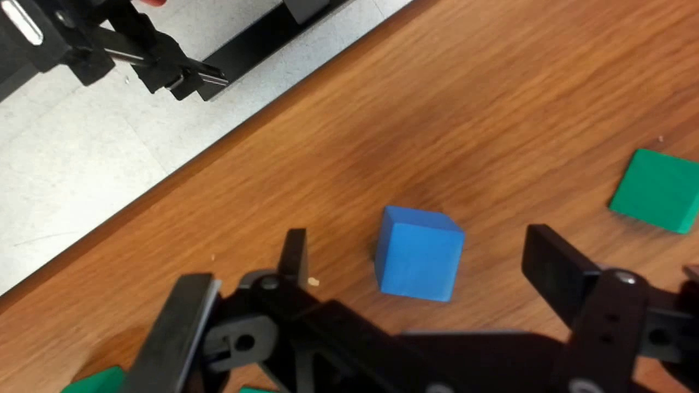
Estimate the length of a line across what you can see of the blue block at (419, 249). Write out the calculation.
True span ≈ 3.7 cm
Edge pixels: (411, 296), (426, 211)
Span in pixels = √((426 − 411)² + (296 − 211)²) = 86 px
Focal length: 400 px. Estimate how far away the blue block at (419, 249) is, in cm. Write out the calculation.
Distance from the camera = focal length × true span / span in pixels = 400 × 3.7 / 86 = 17.2 cm
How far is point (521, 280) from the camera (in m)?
0.20
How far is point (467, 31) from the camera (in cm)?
16.6
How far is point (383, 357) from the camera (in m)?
0.08
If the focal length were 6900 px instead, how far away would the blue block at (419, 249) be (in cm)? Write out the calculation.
Distance from the camera = focal length × true span / span in pixels = 6900 × 3.7 / 86 = 296.9 cm
